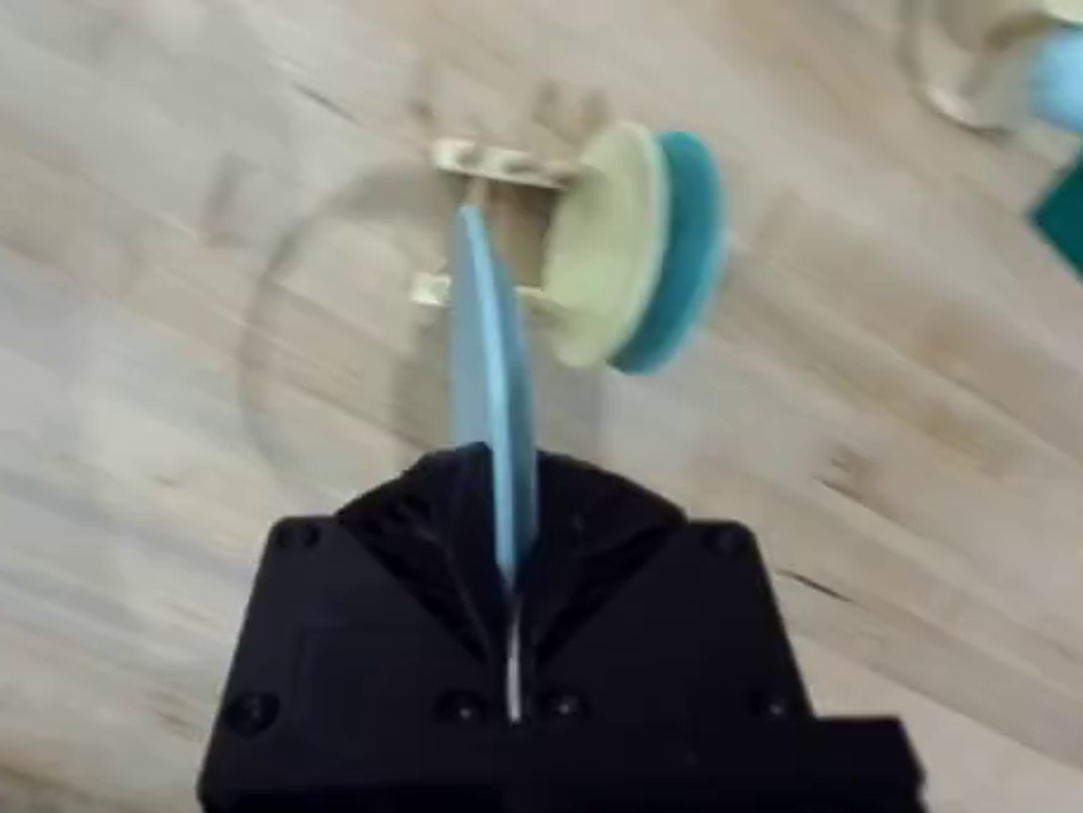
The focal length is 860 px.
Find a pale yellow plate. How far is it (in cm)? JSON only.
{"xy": [604, 238], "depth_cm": 39.6}
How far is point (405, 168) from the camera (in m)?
0.437
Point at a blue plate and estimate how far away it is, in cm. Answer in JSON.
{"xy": [694, 238], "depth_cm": 36.4}
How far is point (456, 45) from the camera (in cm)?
42.8
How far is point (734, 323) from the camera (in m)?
0.488
